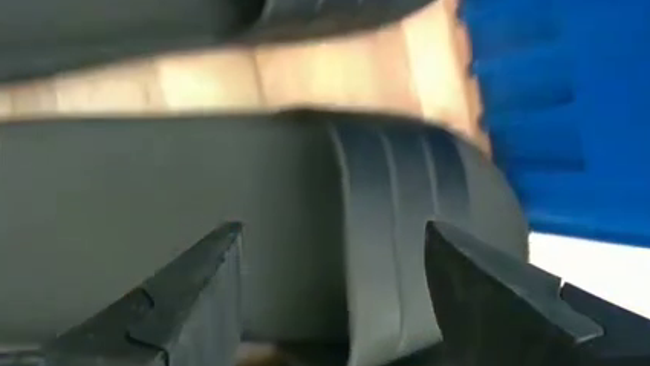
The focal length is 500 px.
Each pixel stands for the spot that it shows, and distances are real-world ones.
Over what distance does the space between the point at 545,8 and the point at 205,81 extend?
16.5 centimetres

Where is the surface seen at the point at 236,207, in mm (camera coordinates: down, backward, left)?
(10, -205, 37)

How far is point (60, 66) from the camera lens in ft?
0.582

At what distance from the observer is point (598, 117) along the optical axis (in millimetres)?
230

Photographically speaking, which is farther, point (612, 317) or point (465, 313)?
point (465, 313)

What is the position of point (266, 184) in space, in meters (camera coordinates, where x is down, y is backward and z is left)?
(0.000, -0.204, 0.024)

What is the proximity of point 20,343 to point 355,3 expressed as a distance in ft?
0.604

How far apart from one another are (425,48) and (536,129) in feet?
0.241

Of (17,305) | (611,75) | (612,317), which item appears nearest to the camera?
(612,317)

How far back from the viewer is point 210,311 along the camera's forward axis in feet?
0.253

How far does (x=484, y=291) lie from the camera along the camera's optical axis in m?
0.082

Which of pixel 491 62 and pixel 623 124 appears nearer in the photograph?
pixel 623 124

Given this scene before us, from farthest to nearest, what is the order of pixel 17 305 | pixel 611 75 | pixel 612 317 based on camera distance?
1. pixel 611 75
2. pixel 17 305
3. pixel 612 317

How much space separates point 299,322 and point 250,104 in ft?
0.333

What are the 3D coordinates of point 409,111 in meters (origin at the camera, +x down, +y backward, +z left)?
(-0.040, -0.276, -0.046)

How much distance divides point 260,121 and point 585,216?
0.559 ft

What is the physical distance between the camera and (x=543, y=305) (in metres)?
0.070

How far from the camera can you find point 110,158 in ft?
0.622

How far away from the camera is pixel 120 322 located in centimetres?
6.5

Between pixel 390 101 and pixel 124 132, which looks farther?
pixel 390 101

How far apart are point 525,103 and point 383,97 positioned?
0.075 metres

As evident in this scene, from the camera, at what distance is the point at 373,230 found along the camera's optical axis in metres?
0.185

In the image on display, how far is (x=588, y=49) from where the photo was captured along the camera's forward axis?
0.225m
